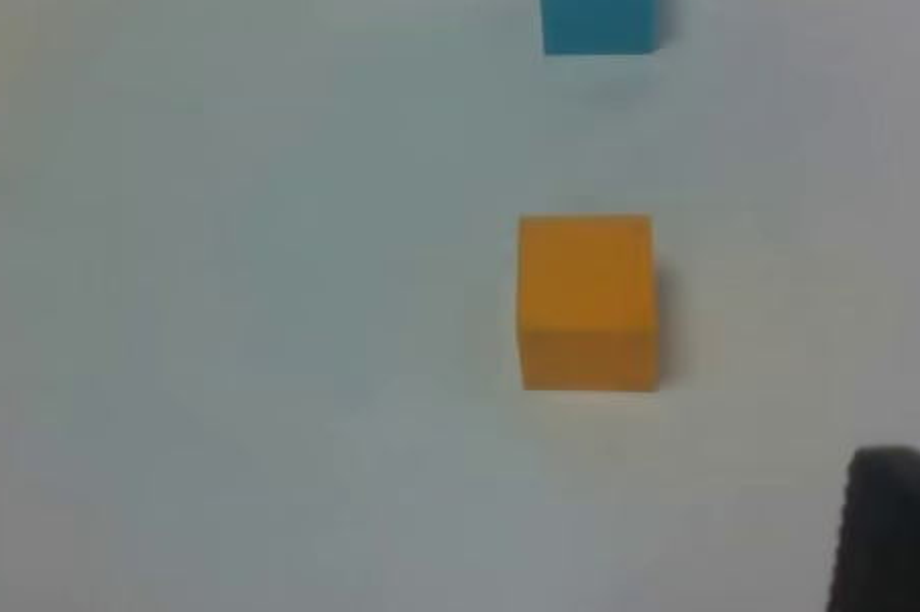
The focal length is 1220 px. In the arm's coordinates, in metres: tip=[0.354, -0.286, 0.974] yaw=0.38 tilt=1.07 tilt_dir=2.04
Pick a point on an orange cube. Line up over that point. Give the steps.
Orange cube: at (589, 303)
Where the gripper would land: below the picture
Gap right in the picture ≈ 0.042 m
Gap up in the picture ≈ 0.152 m
Picture right, in the arm's axes = (cos(yaw), sin(yaw)) = (cos(0.38), sin(0.38)) = (0.929, 0.371)
Picture up, in the arm's axes = (-sin(yaw), cos(yaw)) = (-0.371, 0.929)
Move = gap right · picture right + gap up · picture up = 0.042 · (0.929, 0.371) + 0.152 · (-0.371, 0.929) = (-0.017, 0.157) m
New position = tip + move = (0.354, -0.286) + (-0.017, 0.157) = (0.337, -0.129) m
Distance to move = √((-0.017)² + 0.157²) = 0.158 m
Lined up to begin with (within 0.02 m)? 0.158 ≥ 0.02, so no
